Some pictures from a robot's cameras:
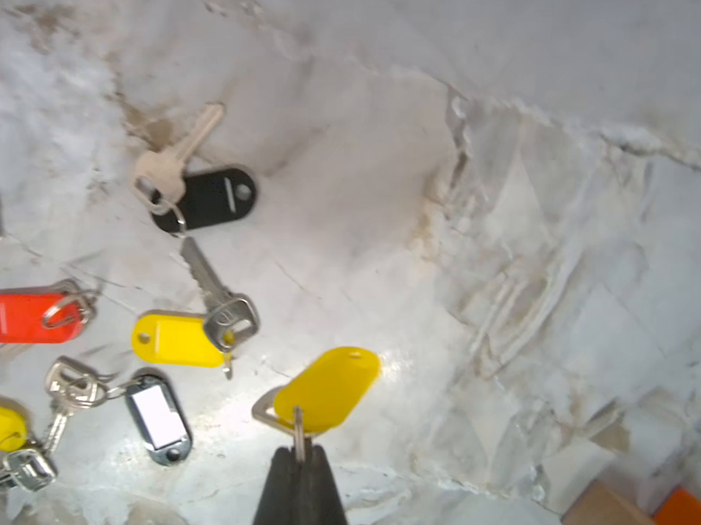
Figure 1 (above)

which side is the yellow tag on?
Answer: left
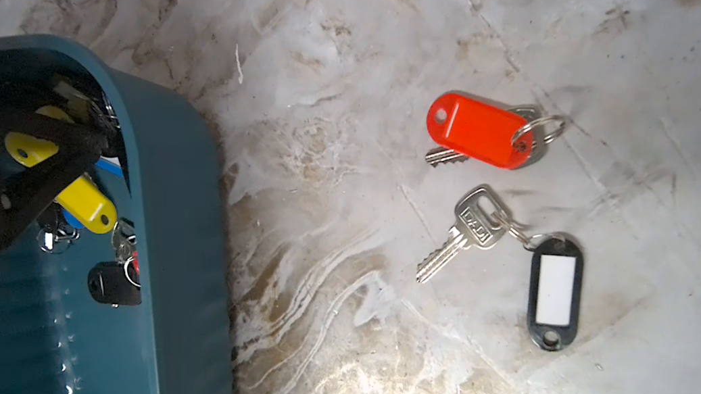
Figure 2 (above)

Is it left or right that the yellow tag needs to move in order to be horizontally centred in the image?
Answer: right
